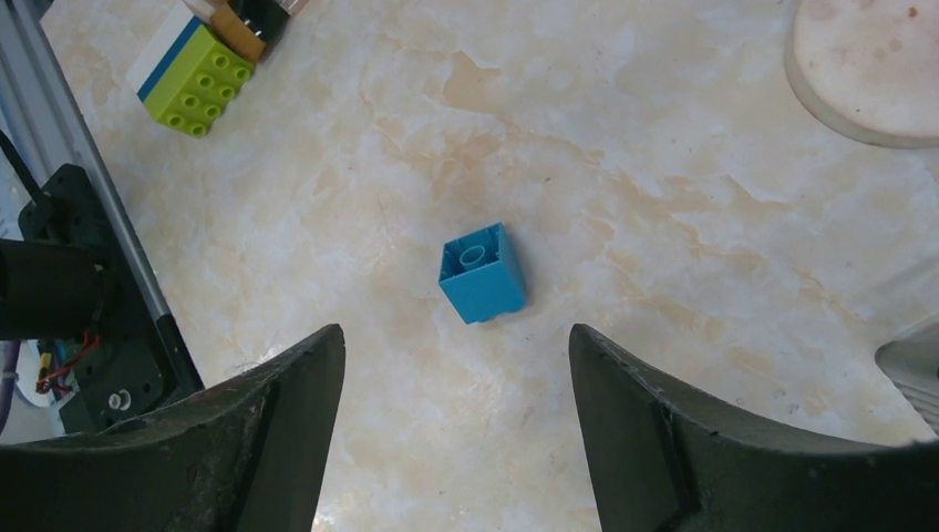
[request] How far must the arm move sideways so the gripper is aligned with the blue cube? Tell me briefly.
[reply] Around 9 millimetres to the right.
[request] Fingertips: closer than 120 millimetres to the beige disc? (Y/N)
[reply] N
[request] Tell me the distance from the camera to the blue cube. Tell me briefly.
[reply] Looks like 211 millimetres.
